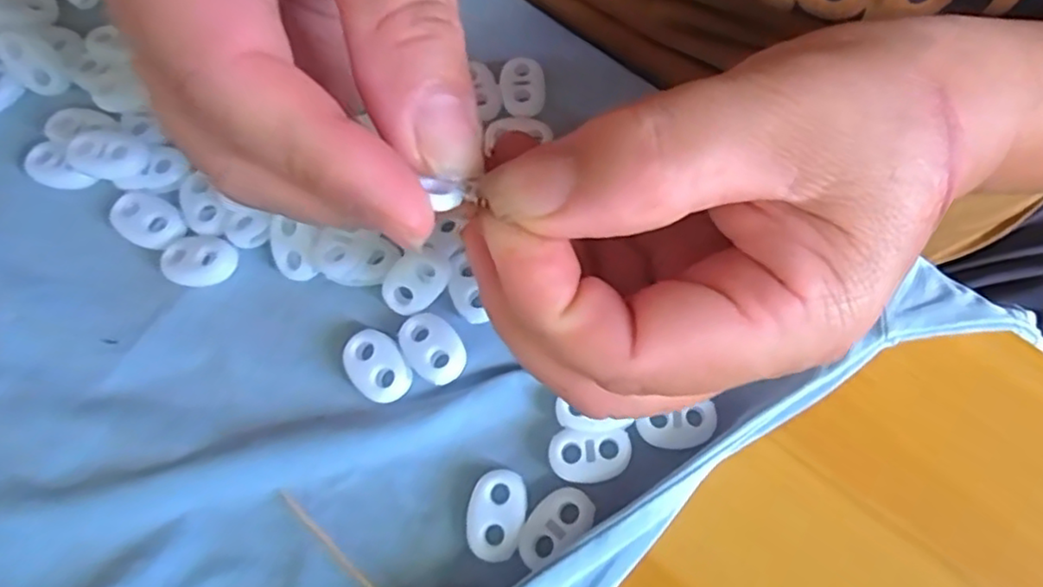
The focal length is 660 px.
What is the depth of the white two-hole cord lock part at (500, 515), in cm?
17.5
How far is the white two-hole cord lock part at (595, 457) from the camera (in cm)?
17.8
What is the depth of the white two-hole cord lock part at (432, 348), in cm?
18.7
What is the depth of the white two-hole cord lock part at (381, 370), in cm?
18.7
